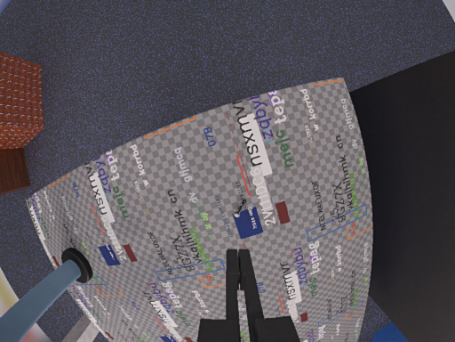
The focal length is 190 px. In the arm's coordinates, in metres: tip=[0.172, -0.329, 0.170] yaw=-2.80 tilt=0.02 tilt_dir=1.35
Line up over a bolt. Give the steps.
Bolt: at (240, 207)
Where the gripper would land: (233, 203)
Gap right in the image ≈ 0.011 m
Gap up in the image ≈ -0.006 m
Image right, in the arm's axes = (cos(yaw), sin(yaw)) = (cos(-2.80), sin(-2.80)) = (-0.942, -0.335)
Image up, in the arm's axes = (-sin(yaw), cos(yaw)) = (0.335, -0.942)
Move = gap right * image right + gap up * image up = 0.011 * (-0.942, -0.335) + (-0.006) * (0.335, -0.942) = (-0.012, 0.002) m
Target = tip + move = (0.172, -0.329) + (-0.012, 0.002) = (0.160, -0.327) m
Length of the move = sqrt((-0.012)^2 + 0.002^2) = 0.012 m
Already lined up (within 0.02 m)? 0.012 < 0.02, so yes
